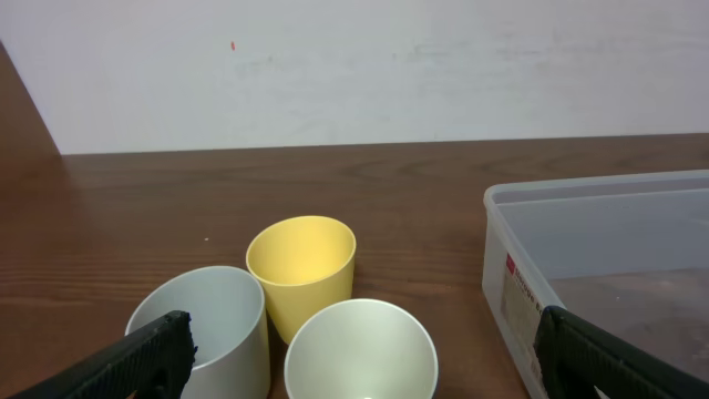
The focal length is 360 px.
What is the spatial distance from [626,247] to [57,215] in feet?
2.108

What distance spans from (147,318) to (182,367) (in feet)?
0.495

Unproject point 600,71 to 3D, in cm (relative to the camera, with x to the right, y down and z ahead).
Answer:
(36.2, -19.1, 52.9)

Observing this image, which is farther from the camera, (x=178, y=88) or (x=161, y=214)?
(x=178, y=88)

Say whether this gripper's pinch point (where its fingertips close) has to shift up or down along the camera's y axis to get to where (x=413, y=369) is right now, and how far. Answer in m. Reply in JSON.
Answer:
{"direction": "down", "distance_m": 0.060}

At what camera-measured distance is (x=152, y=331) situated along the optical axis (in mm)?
79

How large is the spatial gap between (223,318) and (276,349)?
5.3 cm

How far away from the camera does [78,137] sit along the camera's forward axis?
2.007 feet

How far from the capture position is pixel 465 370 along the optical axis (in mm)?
258

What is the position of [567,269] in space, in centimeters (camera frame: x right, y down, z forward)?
(18.9, 6.3, 32.2)

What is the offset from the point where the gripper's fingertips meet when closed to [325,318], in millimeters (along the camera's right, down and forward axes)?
(-17, 34, 110)

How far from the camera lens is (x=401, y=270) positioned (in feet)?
1.141

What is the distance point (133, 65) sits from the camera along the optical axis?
0.544 metres

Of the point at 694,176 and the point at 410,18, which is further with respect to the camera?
the point at 410,18

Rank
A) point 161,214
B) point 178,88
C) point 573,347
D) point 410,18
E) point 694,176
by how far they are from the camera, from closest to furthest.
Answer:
point 573,347 → point 694,176 → point 161,214 → point 410,18 → point 178,88

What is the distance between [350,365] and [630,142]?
0.591 meters

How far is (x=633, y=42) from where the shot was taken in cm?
50.8

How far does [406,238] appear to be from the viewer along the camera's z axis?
38.9 centimetres

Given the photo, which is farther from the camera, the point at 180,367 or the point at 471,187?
the point at 471,187

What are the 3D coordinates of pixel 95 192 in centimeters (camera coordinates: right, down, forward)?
(-37.6, -1.1, 51.2)

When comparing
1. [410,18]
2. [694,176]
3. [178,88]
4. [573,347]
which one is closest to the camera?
[573,347]

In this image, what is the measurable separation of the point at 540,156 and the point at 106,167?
68.4cm

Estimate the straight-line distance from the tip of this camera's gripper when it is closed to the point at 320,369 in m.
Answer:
0.135

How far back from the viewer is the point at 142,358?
0.243 ft

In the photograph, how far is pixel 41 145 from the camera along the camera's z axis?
595 millimetres

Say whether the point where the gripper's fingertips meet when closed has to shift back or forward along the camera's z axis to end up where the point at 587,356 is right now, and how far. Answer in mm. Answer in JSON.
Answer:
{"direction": "back", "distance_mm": 21}

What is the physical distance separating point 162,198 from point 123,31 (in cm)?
25.8
